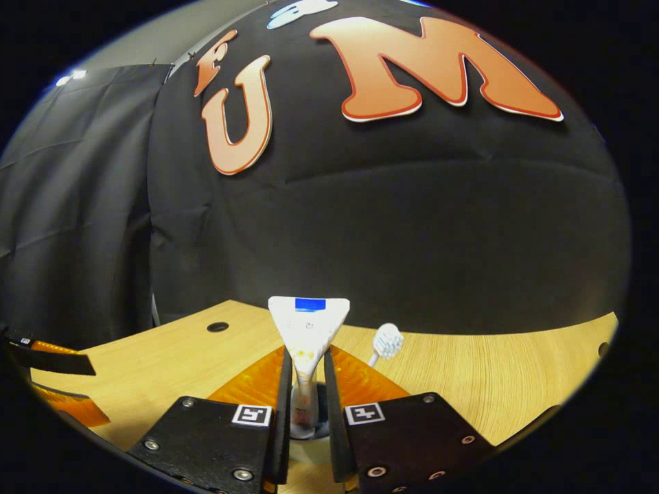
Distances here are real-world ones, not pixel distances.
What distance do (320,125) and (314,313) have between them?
0.307m

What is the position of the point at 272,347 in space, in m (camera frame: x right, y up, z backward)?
(-0.105, -0.218, -0.371)

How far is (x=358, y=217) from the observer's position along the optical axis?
324mm

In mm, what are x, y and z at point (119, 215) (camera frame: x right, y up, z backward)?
(-678, 128, -469)

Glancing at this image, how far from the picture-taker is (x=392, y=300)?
1.134 ft

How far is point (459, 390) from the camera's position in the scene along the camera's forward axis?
0.187 m

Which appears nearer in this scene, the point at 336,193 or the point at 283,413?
the point at 283,413

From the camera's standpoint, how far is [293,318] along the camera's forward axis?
0.141 metres

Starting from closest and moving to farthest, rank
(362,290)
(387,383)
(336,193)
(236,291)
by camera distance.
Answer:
(387,383) → (336,193) → (362,290) → (236,291)

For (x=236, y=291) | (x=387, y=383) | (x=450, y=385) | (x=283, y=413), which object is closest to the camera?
(x=283, y=413)

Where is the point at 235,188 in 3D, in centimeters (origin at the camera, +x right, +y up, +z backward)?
(-20.7, 15.3, -45.0)

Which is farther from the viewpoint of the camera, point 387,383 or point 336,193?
point 336,193

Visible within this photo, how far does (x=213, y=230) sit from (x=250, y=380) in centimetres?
55.5

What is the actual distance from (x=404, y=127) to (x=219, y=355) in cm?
53.0

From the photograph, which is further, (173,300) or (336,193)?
(173,300)

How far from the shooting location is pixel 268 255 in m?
0.455

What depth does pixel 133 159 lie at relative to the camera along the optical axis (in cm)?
49.0

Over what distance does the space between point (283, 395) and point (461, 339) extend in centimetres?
35.0

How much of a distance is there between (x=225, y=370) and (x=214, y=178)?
0.505 meters

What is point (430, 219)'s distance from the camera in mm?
271

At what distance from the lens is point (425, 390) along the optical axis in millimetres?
211

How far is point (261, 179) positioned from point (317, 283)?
0.254 metres

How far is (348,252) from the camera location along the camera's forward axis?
35.5 cm
